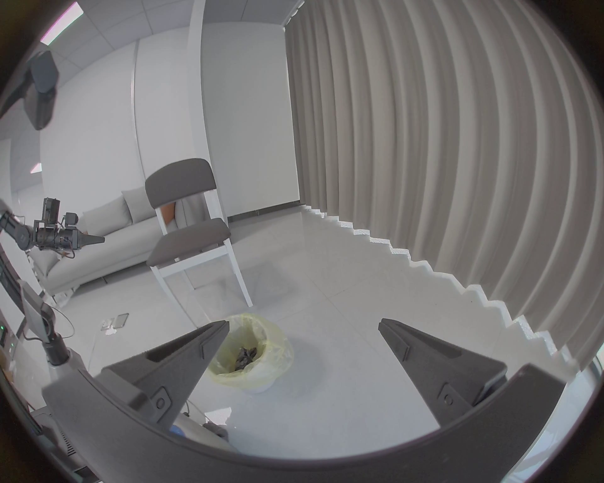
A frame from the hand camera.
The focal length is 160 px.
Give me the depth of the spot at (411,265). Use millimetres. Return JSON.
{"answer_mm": 999}
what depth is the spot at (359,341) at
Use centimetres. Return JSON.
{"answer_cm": 61.1}
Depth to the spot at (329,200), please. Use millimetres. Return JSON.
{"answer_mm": 1813}
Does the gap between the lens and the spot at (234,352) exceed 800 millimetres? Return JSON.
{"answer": false}
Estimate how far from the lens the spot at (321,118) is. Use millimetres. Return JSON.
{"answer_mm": 1500}
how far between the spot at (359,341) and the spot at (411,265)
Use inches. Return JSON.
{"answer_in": 27.7}
